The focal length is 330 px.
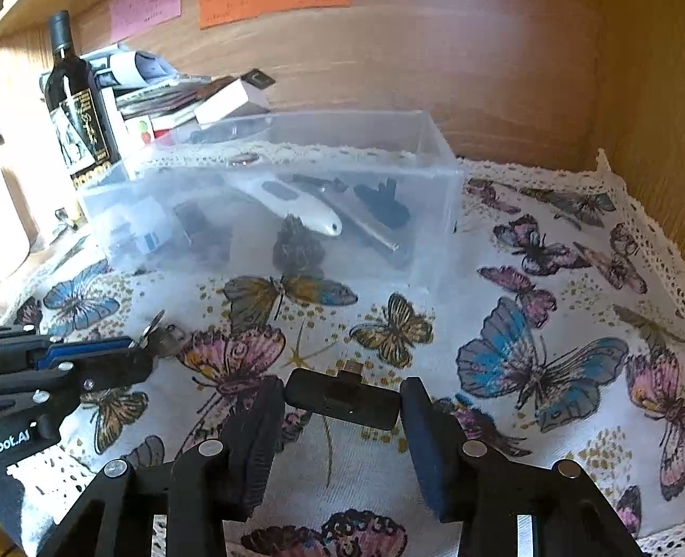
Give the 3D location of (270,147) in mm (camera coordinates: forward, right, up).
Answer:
(322, -76, 141)

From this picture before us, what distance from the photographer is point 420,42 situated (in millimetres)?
312

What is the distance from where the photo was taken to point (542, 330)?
0.16 metres

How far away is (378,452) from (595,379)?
102mm

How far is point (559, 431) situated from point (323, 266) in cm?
15.0

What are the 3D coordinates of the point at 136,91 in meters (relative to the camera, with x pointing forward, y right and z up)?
(0.301, -0.256, 0.242)

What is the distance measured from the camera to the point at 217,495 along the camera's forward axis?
0.193ft

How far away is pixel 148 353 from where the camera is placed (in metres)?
0.14

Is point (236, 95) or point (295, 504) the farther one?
point (236, 95)

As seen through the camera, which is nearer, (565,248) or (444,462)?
(444,462)

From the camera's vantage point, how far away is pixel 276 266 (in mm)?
199

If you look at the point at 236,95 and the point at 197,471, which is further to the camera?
the point at 236,95

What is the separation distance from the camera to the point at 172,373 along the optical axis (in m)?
0.14

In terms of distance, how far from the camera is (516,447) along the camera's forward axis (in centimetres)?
10.5

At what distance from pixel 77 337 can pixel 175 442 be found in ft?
0.40

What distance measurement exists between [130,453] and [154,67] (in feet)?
1.48

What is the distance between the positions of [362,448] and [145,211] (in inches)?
7.26

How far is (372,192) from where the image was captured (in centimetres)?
15.4

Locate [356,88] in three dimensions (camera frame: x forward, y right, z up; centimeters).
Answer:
(36.6, 1.8, 24.4)

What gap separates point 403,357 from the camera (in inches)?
5.94

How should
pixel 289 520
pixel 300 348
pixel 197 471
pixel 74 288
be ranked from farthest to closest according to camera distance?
pixel 74 288 > pixel 300 348 > pixel 289 520 > pixel 197 471

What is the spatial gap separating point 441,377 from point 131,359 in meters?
0.15

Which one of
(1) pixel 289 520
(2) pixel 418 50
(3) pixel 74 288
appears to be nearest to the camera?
(1) pixel 289 520
